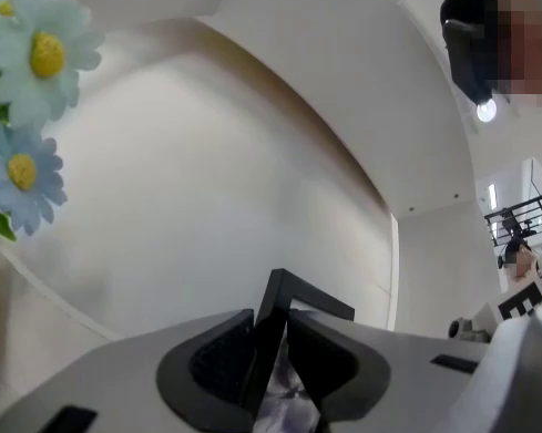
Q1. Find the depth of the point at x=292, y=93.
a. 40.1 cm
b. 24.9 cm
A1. a. 40.1 cm

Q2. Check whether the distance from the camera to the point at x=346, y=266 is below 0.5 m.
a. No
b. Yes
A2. b. Yes

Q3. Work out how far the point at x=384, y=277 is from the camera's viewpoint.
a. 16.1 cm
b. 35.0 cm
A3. b. 35.0 cm

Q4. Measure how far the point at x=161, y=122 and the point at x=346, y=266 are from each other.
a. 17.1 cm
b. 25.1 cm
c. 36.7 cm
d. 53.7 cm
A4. c. 36.7 cm

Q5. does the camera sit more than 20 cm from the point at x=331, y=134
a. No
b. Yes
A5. b. Yes

